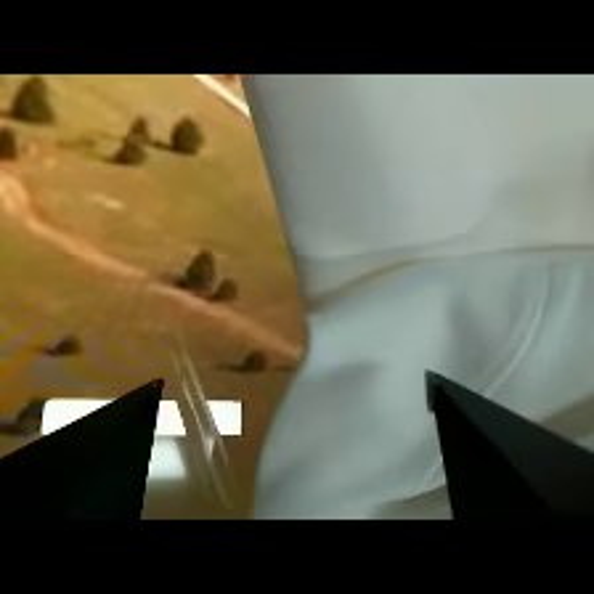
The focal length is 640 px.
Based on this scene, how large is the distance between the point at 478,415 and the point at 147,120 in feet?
0.36

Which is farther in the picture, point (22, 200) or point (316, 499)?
point (316, 499)

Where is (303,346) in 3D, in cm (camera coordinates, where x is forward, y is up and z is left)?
(20.8, -1.3, -0.9)

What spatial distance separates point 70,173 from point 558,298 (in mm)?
177

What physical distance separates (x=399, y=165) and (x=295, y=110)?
0.125ft

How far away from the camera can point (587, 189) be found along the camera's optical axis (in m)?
0.22

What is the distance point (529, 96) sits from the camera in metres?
0.20

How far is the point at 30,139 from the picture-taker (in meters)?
0.15

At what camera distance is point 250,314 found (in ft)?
0.64

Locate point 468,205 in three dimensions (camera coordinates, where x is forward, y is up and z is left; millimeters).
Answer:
(206, 33, -62)

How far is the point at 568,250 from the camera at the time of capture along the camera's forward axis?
229 mm

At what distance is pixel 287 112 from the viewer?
0.17 meters

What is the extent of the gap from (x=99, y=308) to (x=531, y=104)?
0.14 m

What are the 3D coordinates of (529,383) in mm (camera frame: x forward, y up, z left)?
(250, -30, -99)

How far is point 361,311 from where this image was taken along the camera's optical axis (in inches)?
8.27

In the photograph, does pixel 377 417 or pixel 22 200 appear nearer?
pixel 22 200

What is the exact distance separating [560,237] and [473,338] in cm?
4.7

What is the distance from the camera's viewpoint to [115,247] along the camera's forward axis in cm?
17.3

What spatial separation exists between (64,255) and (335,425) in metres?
0.11

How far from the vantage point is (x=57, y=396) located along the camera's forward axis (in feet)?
0.61
